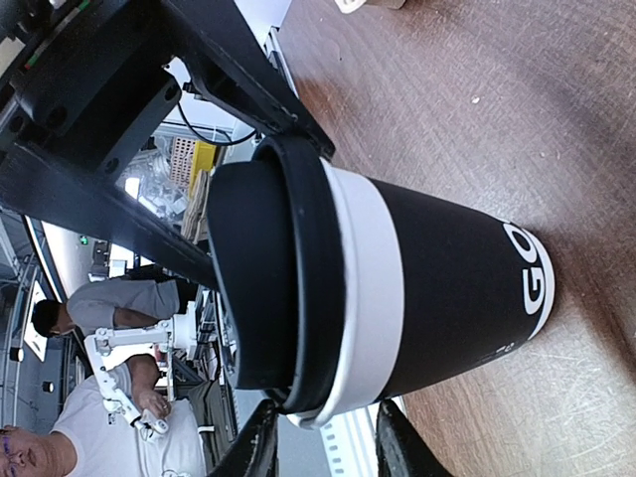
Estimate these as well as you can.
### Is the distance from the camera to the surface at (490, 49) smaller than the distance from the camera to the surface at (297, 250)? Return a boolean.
false

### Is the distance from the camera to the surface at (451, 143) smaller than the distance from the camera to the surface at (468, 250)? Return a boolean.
false

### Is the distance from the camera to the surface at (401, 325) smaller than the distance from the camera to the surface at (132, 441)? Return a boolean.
true

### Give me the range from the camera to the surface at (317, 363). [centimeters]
That's 6.5 centimeters.

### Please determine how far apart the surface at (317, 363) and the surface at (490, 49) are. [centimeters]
roughly 19.5 centimeters

